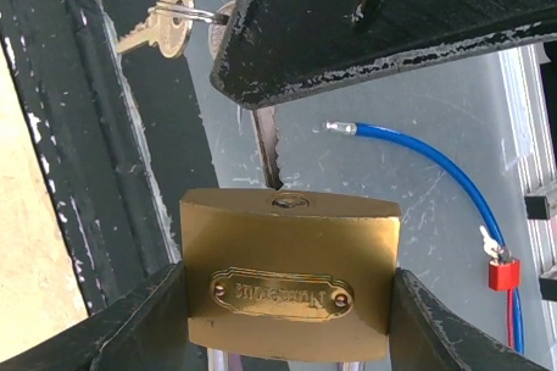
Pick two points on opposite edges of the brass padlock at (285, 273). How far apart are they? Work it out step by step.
Real size: about 4.5 cm
Edge pixels: (280, 357), (291, 191)
Size in the image = sqrt((291 - 280)^2 + (357 - 191)^2) = 166 px
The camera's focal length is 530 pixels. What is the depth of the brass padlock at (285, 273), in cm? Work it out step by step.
Depth = focal length * real size / size in the image = 530 * 4.5 / 166 = 14.4 cm
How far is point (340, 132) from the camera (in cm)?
46.1
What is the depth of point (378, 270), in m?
0.134
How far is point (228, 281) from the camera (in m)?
0.137
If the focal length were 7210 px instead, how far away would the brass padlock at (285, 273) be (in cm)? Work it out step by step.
Depth = focal length * real size / size in the image = 7210 * 4.5 / 166 = 195.5 cm
